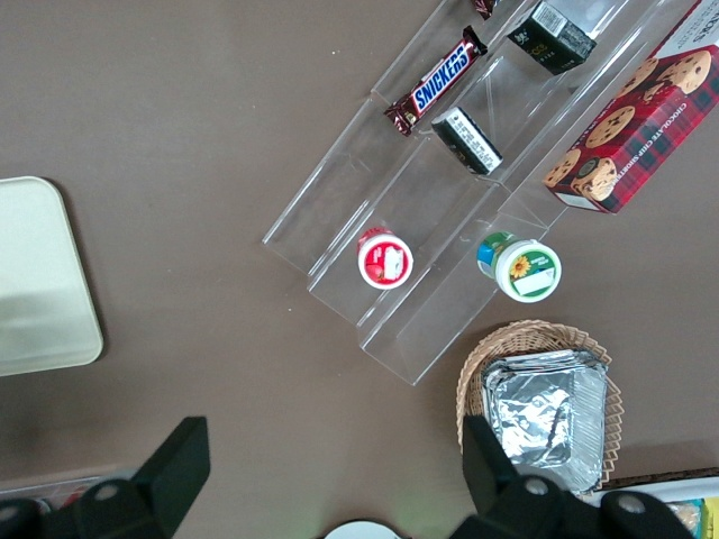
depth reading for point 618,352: 66.3 centimeters
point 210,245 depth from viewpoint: 59.1 centimeters
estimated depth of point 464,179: 58.9 centimeters
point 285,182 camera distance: 57.7 centimeters
